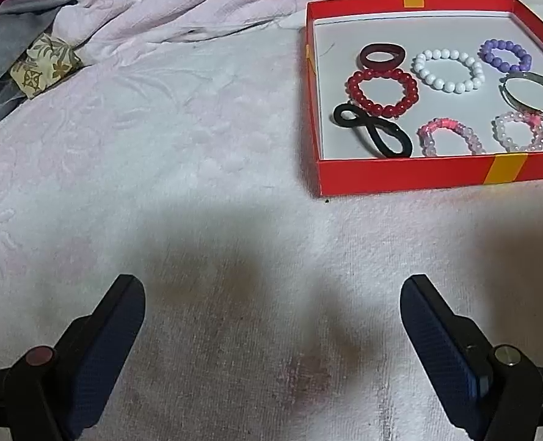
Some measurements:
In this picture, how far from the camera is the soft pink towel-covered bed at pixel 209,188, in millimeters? 271 mm.
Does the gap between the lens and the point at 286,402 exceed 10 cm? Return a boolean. True
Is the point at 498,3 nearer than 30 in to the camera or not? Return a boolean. True
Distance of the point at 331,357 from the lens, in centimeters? 18.6 cm.
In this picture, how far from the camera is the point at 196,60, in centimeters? 40.6 cm.
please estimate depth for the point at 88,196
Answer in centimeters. 28.9 cm.
